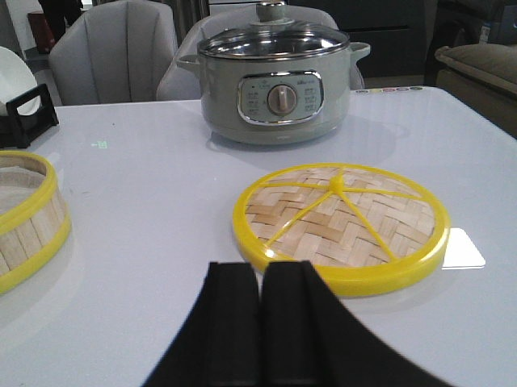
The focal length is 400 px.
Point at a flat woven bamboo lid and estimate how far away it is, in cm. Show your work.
Pixel: (339, 228)
Opposite edges: (234, 207), (446, 249)
Apparent size = sqrt((446 - 234)**2 + (249 - 207)**2) = 216 px
True size ~ 21.1 cm
Depth = focal length * true size / apparent size = 400 * 21.1 / 216 = 39.1 cm
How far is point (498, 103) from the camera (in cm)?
123.9
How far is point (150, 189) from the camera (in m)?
0.53
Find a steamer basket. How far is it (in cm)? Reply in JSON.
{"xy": [24, 218], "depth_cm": 37.4}
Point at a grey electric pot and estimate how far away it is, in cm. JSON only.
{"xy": [274, 81], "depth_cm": 54.0}
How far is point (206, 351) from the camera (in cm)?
7.8
